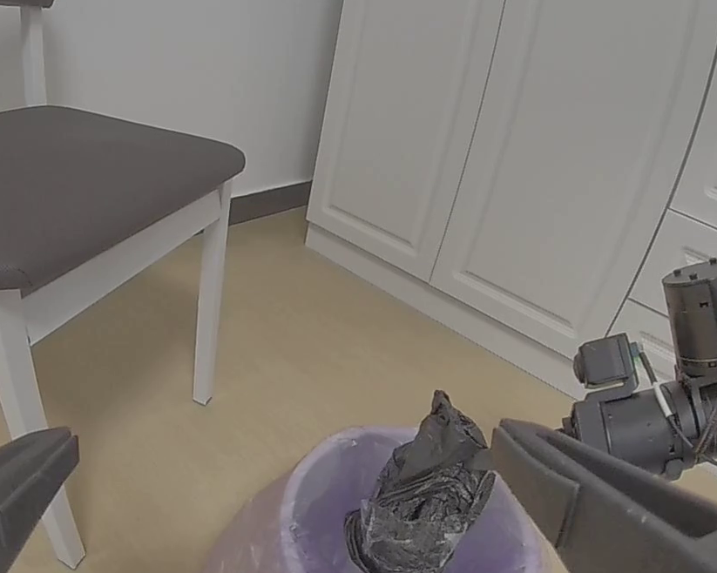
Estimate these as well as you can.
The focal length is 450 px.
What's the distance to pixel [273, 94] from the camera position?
118.9 cm
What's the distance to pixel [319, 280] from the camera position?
115.8 cm
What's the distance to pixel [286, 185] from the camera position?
142.7 cm
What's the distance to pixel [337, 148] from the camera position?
111.1 cm
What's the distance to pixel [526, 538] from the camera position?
38.7 cm
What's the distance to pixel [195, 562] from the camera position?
50.3 cm
